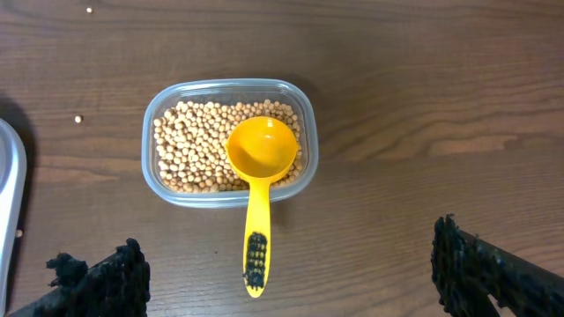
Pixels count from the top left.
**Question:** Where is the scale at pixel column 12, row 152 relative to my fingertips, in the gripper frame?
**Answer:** 11.0 inches left, 1.9 inches down, 7.8 inches forward.

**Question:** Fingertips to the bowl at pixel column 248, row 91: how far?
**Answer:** Roughly 8.5 inches.

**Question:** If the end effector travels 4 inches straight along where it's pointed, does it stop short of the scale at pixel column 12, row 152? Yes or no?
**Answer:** Yes.

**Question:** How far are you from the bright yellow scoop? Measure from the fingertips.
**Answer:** Roughly 7.4 inches.

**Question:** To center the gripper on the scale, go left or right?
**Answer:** Left.

